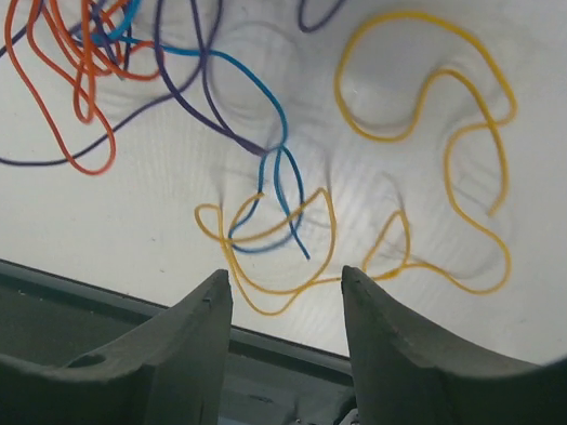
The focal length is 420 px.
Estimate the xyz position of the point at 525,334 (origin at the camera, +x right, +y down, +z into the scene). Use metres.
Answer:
(0.138, 0.070, 0.234)

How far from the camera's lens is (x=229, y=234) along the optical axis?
0.747 feet

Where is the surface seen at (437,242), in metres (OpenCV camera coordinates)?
(0.074, 0.015, 0.201)

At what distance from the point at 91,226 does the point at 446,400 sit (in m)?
0.24

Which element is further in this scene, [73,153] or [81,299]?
[81,299]

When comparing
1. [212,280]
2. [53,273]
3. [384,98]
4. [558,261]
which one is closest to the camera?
[212,280]

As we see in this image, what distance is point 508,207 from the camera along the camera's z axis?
0.585 ft

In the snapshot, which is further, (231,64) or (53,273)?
(53,273)

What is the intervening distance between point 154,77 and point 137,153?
0.141 feet

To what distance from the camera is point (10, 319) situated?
0.35m

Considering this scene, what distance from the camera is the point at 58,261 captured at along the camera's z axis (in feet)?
0.92

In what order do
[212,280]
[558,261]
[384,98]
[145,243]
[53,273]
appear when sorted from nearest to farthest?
[212,280], [384,98], [558,261], [145,243], [53,273]

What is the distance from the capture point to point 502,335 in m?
0.24

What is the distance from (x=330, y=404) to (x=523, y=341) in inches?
6.54

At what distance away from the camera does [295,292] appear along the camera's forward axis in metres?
0.25

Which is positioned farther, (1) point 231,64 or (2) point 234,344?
(2) point 234,344

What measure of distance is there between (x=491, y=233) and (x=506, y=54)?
83 millimetres

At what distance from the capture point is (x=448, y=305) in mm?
230

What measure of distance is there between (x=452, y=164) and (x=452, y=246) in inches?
1.87

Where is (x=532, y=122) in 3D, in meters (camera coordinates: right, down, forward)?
(0.090, -0.033, 0.152)

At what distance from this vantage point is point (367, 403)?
4.14 inches

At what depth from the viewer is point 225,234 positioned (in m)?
0.23

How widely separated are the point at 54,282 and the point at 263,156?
0.695ft
